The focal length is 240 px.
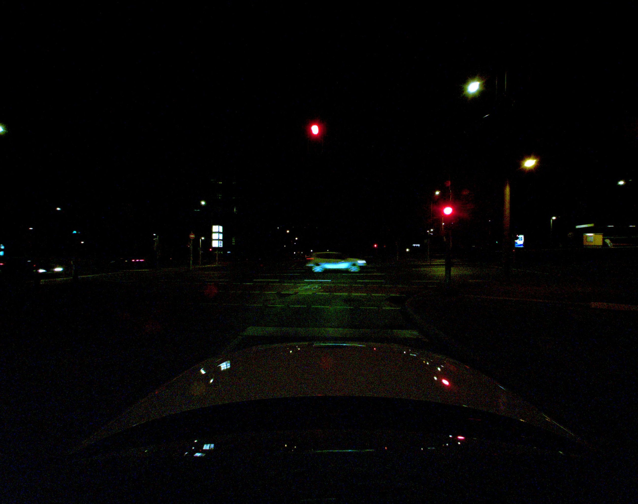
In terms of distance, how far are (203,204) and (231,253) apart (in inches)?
629

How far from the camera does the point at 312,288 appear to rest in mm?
10508

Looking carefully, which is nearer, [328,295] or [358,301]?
[358,301]

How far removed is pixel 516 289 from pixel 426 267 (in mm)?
11994

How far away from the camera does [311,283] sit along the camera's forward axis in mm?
12135

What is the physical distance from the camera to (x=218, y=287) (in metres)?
10.8

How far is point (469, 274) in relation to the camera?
1548 centimetres

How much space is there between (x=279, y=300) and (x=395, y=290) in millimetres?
4920

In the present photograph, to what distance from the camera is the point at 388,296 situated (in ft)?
28.1

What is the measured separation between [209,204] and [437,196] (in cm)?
5321

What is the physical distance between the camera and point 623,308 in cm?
561

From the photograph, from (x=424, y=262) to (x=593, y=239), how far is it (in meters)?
25.4

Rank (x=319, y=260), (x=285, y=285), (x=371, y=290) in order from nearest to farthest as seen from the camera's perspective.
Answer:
(x=371, y=290)
(x=285, y=285)
(x=319, y=260)

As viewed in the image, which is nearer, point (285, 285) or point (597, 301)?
point (597, 301)

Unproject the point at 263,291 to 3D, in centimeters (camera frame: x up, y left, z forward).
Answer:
(-162, 240, 953)

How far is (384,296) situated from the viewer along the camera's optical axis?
28.0 ft

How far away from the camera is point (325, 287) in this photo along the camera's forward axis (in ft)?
34.9

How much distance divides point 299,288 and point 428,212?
4507 centimetres

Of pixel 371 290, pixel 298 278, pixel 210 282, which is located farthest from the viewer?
pixel 298 278

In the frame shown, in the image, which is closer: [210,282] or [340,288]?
[340,288]

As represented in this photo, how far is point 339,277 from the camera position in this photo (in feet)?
48.2

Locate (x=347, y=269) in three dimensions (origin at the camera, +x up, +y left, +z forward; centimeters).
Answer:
(-142, -180, 1777)

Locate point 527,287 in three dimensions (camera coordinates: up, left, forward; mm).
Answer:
(-1392, -7732, 9055)
